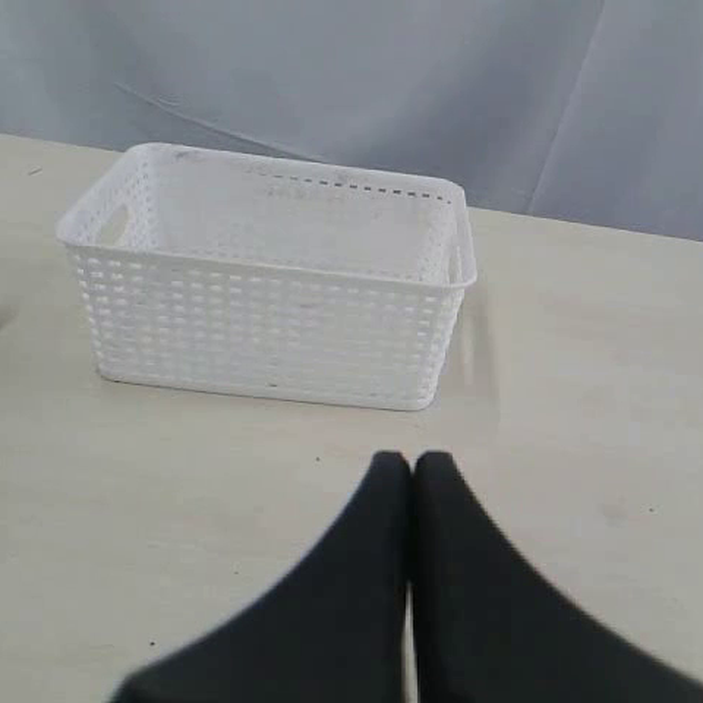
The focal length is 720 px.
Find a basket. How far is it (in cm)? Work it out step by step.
Position in the image: (242, 274)
Edges: (69, 253), (460, 302)
Apparent span = sqrt((460 - 69)^2 + (302 - 253)^2) = 394 px
Real span: about 19.6 cm
Depth = focal length * real span / apparent span = 720 * 19.6 / 394 = 35.8 cm
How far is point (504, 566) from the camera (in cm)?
8.1
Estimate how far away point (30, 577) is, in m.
0.304
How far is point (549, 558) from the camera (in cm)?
34.5
